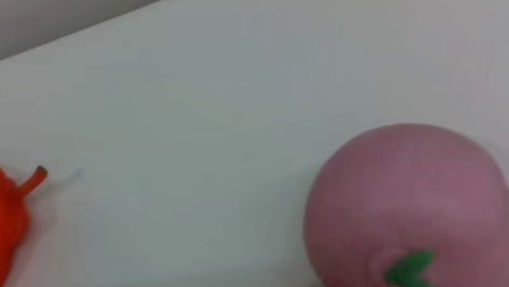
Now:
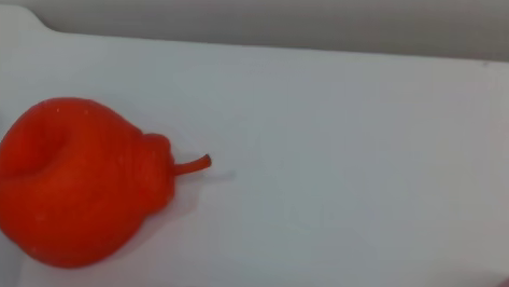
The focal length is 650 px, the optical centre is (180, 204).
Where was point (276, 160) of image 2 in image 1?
[111, 141]
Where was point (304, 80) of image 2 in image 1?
[113, 53]
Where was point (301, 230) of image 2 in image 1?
[152, 198]
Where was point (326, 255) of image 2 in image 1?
[180, 212]
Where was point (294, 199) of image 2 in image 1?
[138, 171]
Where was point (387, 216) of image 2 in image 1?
[221, 150]
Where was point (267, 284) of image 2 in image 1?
[138, 263]
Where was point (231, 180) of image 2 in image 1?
[79, 178]
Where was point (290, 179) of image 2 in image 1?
[129, 154]
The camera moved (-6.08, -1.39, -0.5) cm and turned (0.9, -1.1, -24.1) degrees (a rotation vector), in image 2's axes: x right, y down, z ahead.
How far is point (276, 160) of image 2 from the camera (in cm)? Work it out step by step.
Match in image 1: (111, 141)
Lens distortion: small
Corrected for the turn = (111, 141) rotated by (-0.9, 1.1, 24.1) degrees = (153, 131)
Disparity in x = 153 - 276 = -123 px
Pixels from centre = 153 - 180 = -27 px
Depth = (focal length * move right - pixels from centre * move ahead) / disparity = (650 * (-6.08) - (-27) * (-0.5)) / (-123) = (-3952 - 13.5) / (-123) = -3965.5 / (-123) = 32.2 cm
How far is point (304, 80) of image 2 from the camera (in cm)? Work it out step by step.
Match in image 1: (113, 53)
Lens distortion: small
Corrected for the turn = (113, 53) rotated by (-0.9, 1.1, 24.1) degrees = (190, 52)
Disparity in x = 190 - 304 = -114 px
Pixels from centre = 190 - 180 = 10 px
Depth = (focal length * move right - pixels from centre * move ahead) / disparity = (650 * (-6.08) - 10 * (-0.5)) / (-114) = (-3952 - (-5)) / (-114) = -3947 / (-114) = 34.6 cm
